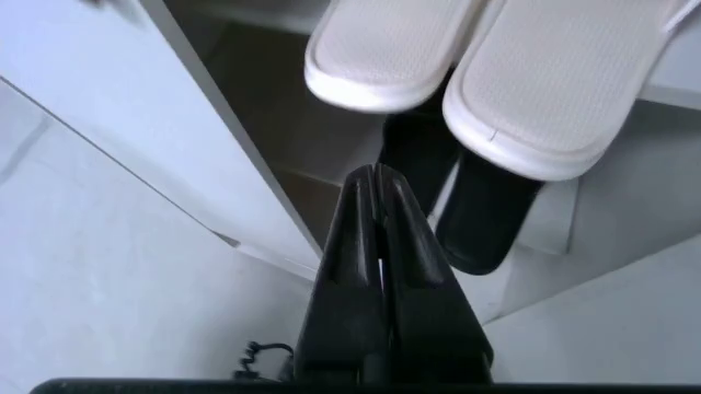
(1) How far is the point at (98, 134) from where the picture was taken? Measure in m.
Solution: Depth: 0.402 metres.
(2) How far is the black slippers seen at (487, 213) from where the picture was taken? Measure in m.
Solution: Depth: 0.380 metres.
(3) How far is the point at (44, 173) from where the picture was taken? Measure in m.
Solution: Depth: 1.037 metres.
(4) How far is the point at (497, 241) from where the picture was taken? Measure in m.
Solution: Depth: 0.367 metres.
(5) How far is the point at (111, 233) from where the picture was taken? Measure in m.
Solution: Depth: 0.920 metres.
